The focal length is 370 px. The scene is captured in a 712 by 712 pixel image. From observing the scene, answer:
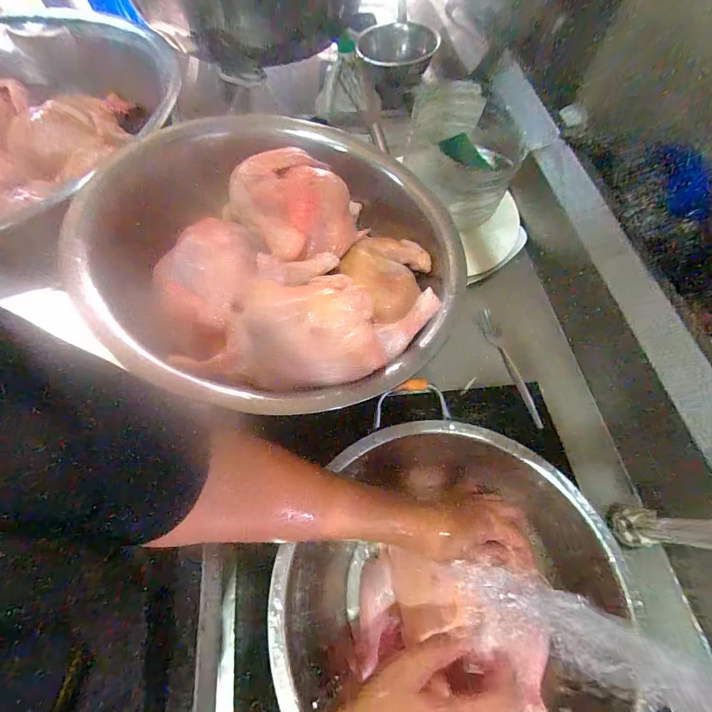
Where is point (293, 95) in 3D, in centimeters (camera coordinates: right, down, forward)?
(-14.1, -59.1, 84.5)

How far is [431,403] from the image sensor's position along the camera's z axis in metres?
0.47

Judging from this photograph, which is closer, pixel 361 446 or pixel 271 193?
pixel 271 193

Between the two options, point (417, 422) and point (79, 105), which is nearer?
point (417, 422)

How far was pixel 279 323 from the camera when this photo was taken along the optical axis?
329mm

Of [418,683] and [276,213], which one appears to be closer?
[418,683]

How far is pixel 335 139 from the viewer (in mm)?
517

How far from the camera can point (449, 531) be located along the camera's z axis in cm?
37.2

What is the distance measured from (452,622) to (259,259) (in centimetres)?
43.5

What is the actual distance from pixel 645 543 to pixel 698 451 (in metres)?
0.13

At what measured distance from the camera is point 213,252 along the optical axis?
17.55 inches

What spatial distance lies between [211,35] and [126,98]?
0.662 ft

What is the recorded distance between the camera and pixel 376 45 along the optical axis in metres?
0.87

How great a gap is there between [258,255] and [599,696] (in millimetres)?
563

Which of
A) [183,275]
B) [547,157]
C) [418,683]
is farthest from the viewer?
[547,157]

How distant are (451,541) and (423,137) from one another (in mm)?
605

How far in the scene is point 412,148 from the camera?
2.022ft

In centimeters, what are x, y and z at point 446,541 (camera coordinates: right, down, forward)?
(9.1, 18.5, 37.1)

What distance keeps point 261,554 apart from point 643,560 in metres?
0.45

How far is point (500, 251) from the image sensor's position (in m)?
0.60

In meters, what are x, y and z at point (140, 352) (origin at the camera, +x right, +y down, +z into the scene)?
(-0.185, -0.003, 0.319)

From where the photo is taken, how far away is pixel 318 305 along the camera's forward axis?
0.31m

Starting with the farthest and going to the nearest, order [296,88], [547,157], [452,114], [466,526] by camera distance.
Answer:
[296,88], [452,114], [547,157], [466,526]
